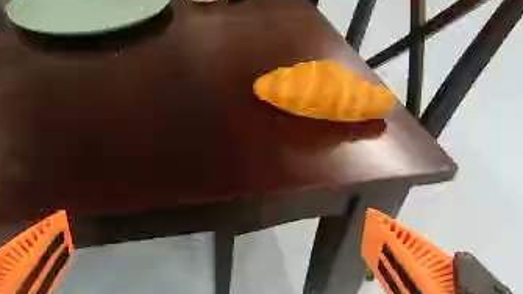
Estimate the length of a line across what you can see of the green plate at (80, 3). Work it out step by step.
Real size ≈ 24.7 cm
Opposite edges: (8, 3), (167, 3)
Size in the image = 167 − 8 = 159 px
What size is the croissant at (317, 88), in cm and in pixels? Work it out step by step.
Real size ≈ 13.7 cm
Opposite edges: (257, 80), (393, 99)
Size in the image = √((393 − 257)² + (99 − 80)²) = 137 px
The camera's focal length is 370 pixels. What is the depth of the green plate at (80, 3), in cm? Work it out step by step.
Depth = focal length × real size / size in the image = 370 × 24.7 / 159 = 57.5 cm
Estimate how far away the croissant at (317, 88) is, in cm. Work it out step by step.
Depth = focal length × real size / size in the image = 370 × 13.7 / 137 = 37.0 cm
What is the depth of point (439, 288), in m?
0.125
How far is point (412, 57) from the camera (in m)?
0.749
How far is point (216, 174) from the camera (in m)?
0.329
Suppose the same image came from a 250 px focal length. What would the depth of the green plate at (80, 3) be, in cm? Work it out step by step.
Depth = focal length × real size / size in the image = 250 × 24.7 / 159 = 38.8 cm
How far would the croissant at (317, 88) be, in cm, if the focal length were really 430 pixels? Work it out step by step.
Depth = focal length × real size / size in the image = 430 × 13.7 / 137 = 43.0 cm
